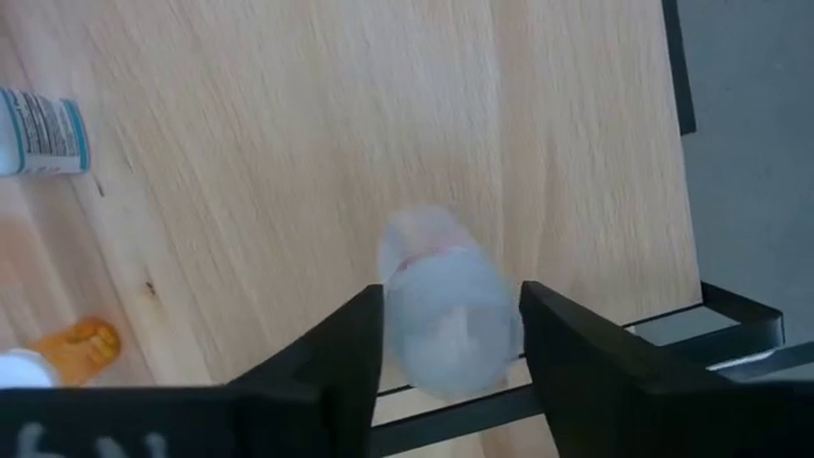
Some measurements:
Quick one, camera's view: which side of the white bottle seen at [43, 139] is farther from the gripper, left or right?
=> left
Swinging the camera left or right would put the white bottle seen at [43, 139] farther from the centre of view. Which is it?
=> right
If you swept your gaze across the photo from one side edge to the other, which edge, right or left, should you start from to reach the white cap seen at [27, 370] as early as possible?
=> left
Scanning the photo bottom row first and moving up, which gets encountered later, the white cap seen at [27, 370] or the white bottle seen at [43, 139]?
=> the white bottle
